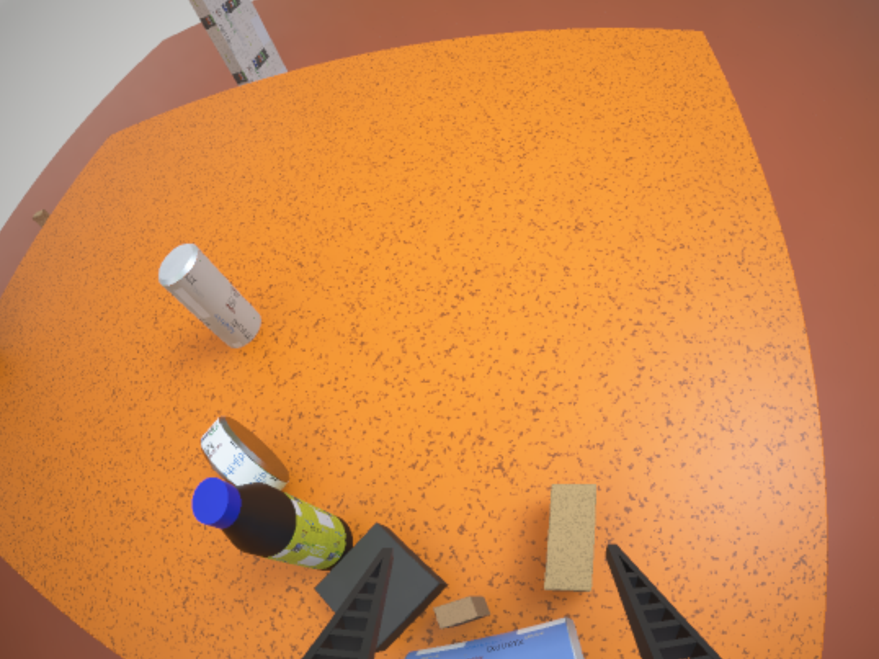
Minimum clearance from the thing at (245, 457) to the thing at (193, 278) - 11.8cm
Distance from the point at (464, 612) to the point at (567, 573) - 7.3cm
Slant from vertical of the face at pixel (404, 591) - 90°
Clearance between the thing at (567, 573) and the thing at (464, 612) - 4.7cm
